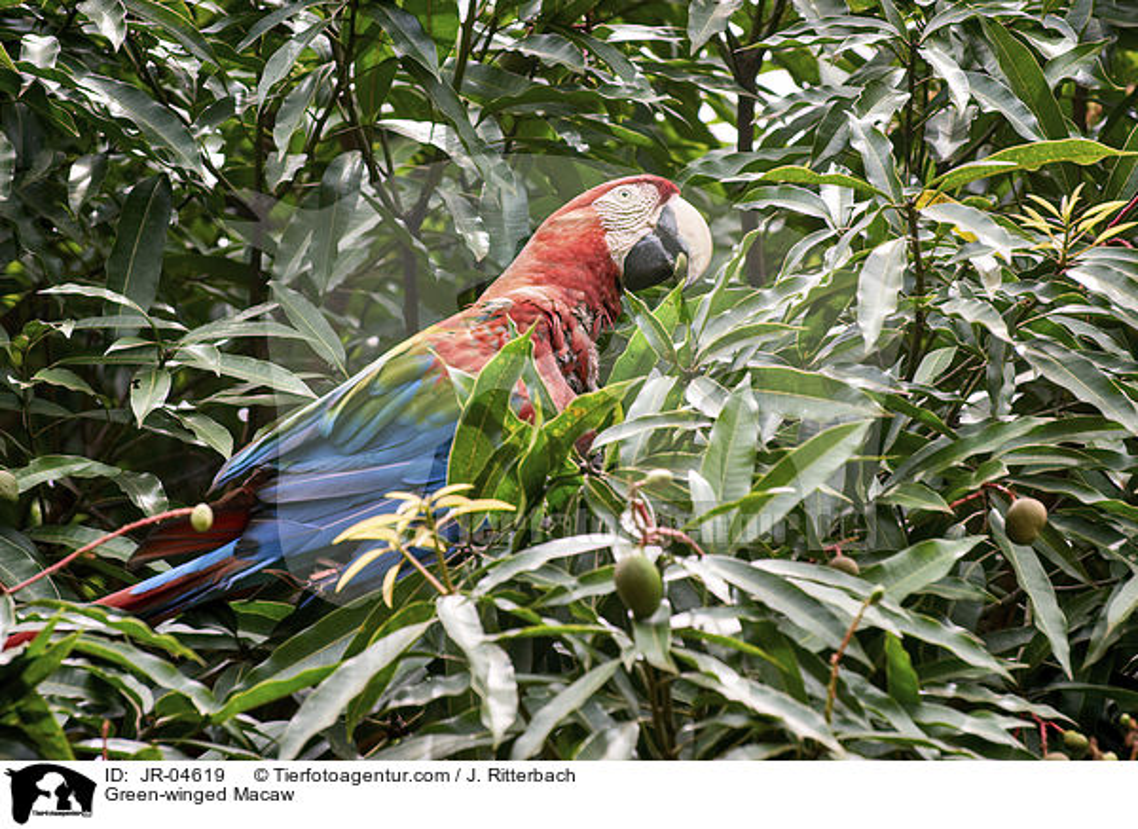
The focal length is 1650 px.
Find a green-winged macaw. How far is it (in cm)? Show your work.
Position in the image: (423, 403)
Edge pixels: (139, 613), (685, 203)
Apparent size = √((685 − 139)² + (613 − 203)²) = 683 px
Actual size ≈ 70.4 cm
Depth = focal length × actual size / apparent size = 1650 × 70.4 / 683 = 170.1 cm
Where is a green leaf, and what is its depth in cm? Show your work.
Position in the image: (1030, 160)
Edge pixels: (934, 179), (1131, 150)
Apparent size = √((1131 − 934)² + (179 − 150)²) = 199 px
Actual size ≈ 17.8 cm
Depth = focal length × actual size / apparent size = 1650 × 17.8 / 199 = 147.6 cm
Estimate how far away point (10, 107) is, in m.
1.87
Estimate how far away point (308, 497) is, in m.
1.64
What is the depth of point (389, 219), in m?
1.95
